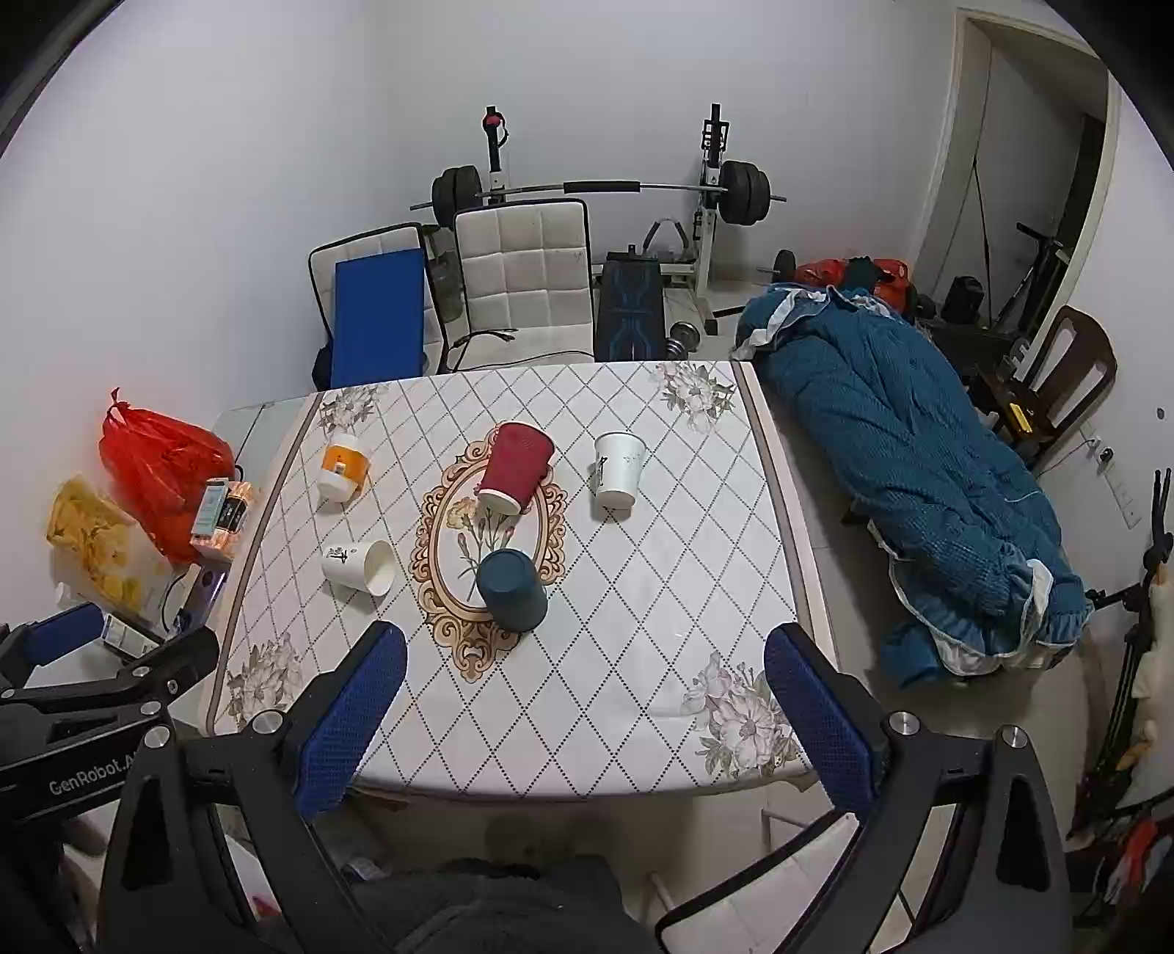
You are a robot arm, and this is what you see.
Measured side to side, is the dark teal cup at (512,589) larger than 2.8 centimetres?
Yes.
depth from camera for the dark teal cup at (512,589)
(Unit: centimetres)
44.6 centimetres.
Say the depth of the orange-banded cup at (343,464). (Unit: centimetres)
60.7 centimetres.
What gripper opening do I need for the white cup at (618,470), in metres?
0.060 metres.
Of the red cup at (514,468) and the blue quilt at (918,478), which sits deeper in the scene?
The blue quilt.
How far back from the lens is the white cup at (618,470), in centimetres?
58.3 centimetres.
